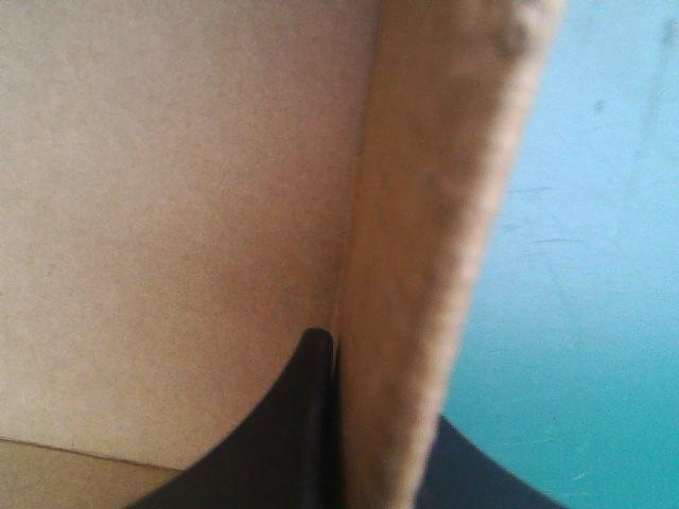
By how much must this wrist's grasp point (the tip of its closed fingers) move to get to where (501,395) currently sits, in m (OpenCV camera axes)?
(0.066, 0.037, 0.097)

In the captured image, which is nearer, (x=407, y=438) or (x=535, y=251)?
(x=407, y=438)

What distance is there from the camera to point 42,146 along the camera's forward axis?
19.4 cm

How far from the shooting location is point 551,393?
0.22 metres

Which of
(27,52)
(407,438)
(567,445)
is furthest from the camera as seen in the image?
(567,445)

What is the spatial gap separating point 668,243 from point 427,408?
0.568ft

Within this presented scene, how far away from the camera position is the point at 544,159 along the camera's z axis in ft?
0.67

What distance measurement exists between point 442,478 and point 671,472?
221 mm

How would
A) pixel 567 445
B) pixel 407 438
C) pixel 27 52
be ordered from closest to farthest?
pixel 407 438
pixel 27 52
pixel 567 445

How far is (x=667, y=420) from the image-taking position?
0.22m

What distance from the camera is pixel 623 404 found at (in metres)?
0.22

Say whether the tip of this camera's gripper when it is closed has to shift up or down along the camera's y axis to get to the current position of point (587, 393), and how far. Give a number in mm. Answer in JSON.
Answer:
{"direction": "down", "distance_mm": 36}

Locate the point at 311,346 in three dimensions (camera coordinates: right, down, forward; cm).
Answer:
(-0.5, 2.4, 10.8)

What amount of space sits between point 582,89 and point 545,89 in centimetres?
1.4

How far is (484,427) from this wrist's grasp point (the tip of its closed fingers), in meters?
0.13

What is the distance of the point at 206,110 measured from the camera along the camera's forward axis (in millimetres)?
191

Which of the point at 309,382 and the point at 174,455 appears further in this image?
the point at 174,455

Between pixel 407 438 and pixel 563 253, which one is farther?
pixel 563 253

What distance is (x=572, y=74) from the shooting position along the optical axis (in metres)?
0.20

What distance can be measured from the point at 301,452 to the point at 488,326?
15.7 cm

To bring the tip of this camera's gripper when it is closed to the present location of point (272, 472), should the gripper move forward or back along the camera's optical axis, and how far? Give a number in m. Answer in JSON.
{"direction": "back", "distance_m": 0.056}

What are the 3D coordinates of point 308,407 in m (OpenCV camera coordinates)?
(-0.005, 0.029, 0.085)

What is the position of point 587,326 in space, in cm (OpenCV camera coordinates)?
(10.2, 3.9, 21.5)

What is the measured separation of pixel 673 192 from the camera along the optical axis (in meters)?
0.21

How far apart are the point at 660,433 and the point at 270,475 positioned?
0.22 meters

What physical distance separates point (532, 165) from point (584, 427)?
0.11 m

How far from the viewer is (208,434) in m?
0.21
